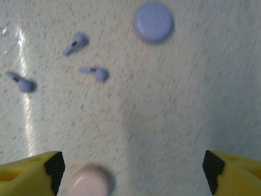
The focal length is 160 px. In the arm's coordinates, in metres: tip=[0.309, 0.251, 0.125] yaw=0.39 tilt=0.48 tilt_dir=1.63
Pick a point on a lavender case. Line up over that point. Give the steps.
Lavender case: pixel (153, 22)
Going straight down, the gripper lands at: (118, 126)
Offset right in the image: about 0.043 m
Offset up in the image: about 0.126 m
Image right, in the arm's axes = (cos(yaw), sin(yaw)) = (cos(0.39), sin(0.39)) = (0.925, 0.380)
Image up, in the arm's axes = (-sin(yaw), cos(yaw)) = (-0.380, 0.925)
Move = offset right * image right + offset up * image up = 0.043 * (0.925, 0.380) + 0.126 * (-0.380, 0.925) = (-0.008, 0.133) m
Goal = tip + move = (0.309, 0.251) + (-0.008, 0.133) = (0.301, 0.384) m
Distance to move = sqrt((-0.008)^2 + 0.133^2) = 0.133 m
Lined up to begin with (within 0.02 m)? 0.133 >= 0.02, so no
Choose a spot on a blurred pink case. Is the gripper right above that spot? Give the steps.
Blurred pink case: pixel (87, 184)
Going straight down, the gripper lands at: (118, 126)
Offset right in the image: about -0.038 m
Offset up in the image: about -0.063 m
Image right, in the arm's axes = (cos(yaw), sin(yaw)) = (cos(0.39), sin(0.39)) = (0.925, 0.380)
Image up, in the arm's axes = (-sin(yaw), cos(yaw)) = (-0.380, 0.925)
Move = offset right * image right + offset up * image up = -0.038 * (0.925, 0.380) + (-0.063) * (-0.380, 0.925) = (-0.011, -0.073) m
Goal = tip + move = (0.309, 0.251) + (-0.011, -0.073) = (0.298, 0.178) m
Distance to move = sqrt((-0.011)^2 + (-0.073)^2) = 0.074 m
Lined up (within 0.02 m)? 0.074 >= 0.02, so no
